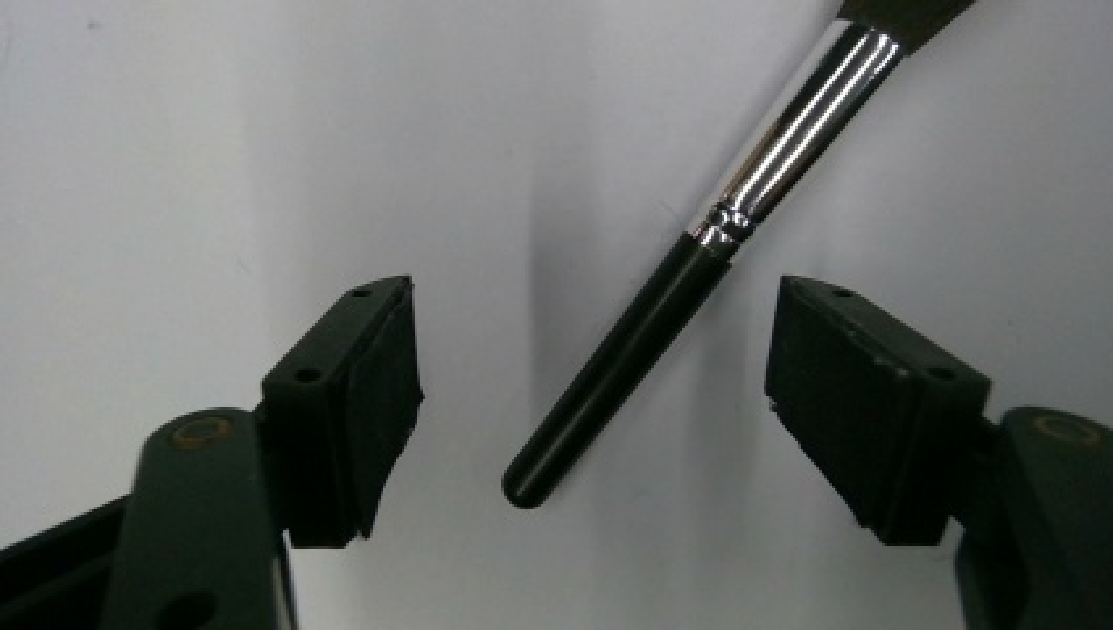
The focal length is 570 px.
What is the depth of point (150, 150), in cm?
13.6
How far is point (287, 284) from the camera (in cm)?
13.8
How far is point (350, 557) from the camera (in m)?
0.153
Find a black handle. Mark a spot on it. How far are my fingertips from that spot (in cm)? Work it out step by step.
Where the fingertips would meet: pixel (607, 325), depth ≈ 11.2 cm
Black handle: pixel (689, 271), depth ≈ 11.3 cm
Ahead = object depth - fingertip depth = 11.3 - 11.2 = 0.1 cm
Right of the fingertips ≈ 1.6 cm
Down from the fingertips ≈ -1.1 cm
Distance = √(ahead² + right² + down²) = √(0.1² + 1.6² + (-1.1)²) = 1.9 cm
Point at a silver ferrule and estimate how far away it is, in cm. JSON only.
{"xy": [857, 56], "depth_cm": 9.9}
